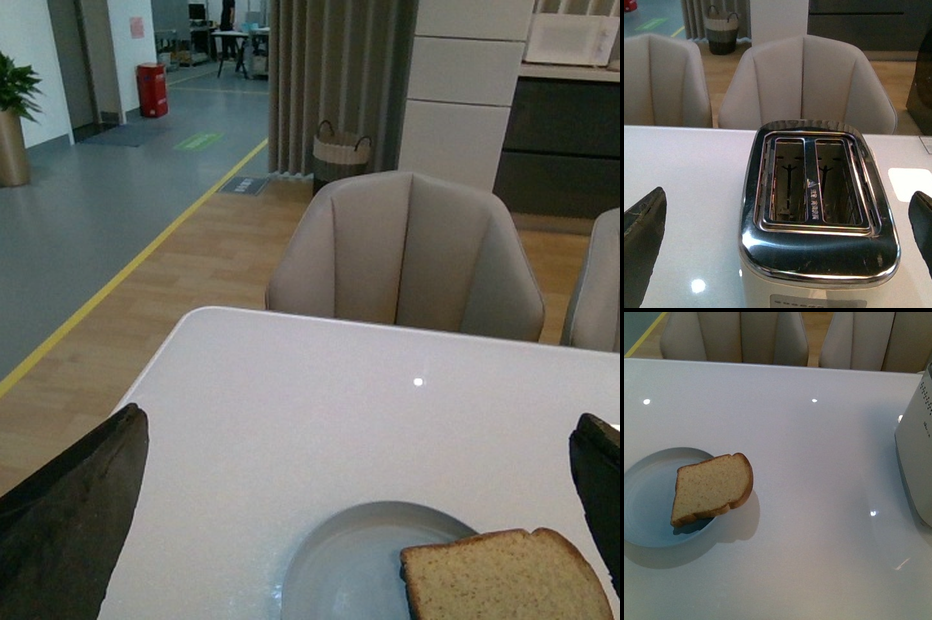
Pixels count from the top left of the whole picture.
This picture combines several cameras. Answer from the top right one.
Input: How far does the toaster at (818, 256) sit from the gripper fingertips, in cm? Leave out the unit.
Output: 18.1
